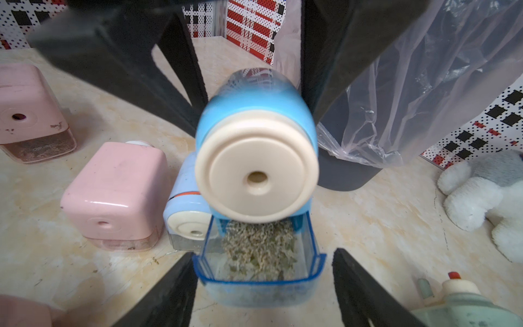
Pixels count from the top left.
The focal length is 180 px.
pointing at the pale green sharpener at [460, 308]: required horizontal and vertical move 16.6 cm right, 8.6 cm down.
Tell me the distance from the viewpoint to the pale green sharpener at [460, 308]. Approximately 15.5 cm.
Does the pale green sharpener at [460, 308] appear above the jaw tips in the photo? No.
